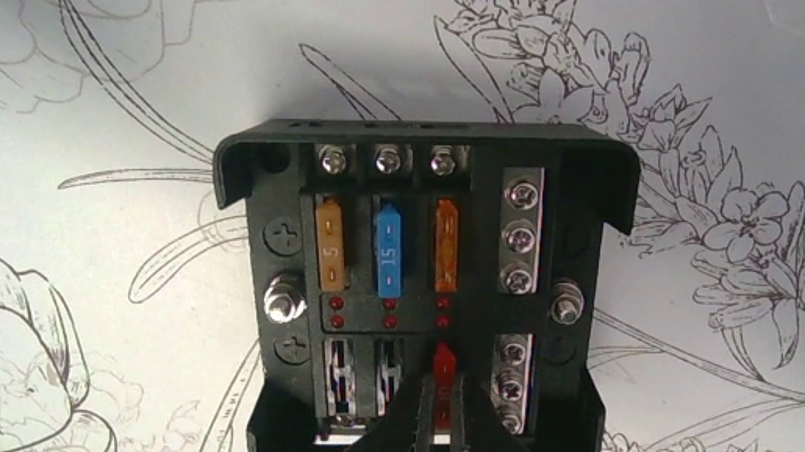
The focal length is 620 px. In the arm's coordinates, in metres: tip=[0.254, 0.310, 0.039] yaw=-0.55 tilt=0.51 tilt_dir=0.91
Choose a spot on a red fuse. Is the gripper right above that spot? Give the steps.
Red fuse: at (446, 365)
Where the gripper would land: (423, 337)
Gap right in the picture ≈ 0.005 m
Gap up in the picture ≈ 0.007 m, ignoring height (the point only appears below the landing spot because of the viewpoint)
Picture right, in the arm's axes = (cos(yaw), sin(yaw)) = (cos(-0.55), sin(-0.55)) = (0.853, -0.523)
Picture up, in the arm's axes = (-sin(yaw), cos(yaw)) = (0.523, 0.853)
Move = gap right · picture right + gap up · picture up = 0.005 · (0.853, -0.523) + 0.007 · (0.523, 0.853) = (0.008, 0.003) m
New position = tip + move = (0.254, 0.310) + (0.008, 0.003) = (0.262, 0.313) m
Distance to move = √(0.008² + 0.003²) = 0.009 m
Lined up (within 0.02 m)? 0.009 < 0.02, so yes
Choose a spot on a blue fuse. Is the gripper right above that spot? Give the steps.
Blue fuse: at (389, 219)
Where the gripper would land: (423, 337)
Gap right in the picture ≈ -0.006 m
Gap up in the picture ≈ 0.041 m
Picture right, in the arm's axes = (cos(yaw), sin(yaw)) = (cos(-0.55), sin(-0.55)) = (0.853, -0.523)
Picture up, in the arm's axes = (-sin(yaw), cos(yaw)) = (0.523, 0.853)
Move = gap right · picture right + gap up · picture up = -0.006 · (0.853, -0.523) + 0.041 · (0.523, 0.853) = (0.016, 0.038) m
New position = tip + move = (0.254, 0.310) + (0.016, 0.038) = (0.270, 0.348) m
Distance to move = √(0.016² + 0.038²) = 0.041 m
Lined up (within 0.02 m)? 0.041 ≥ 0.02, so no
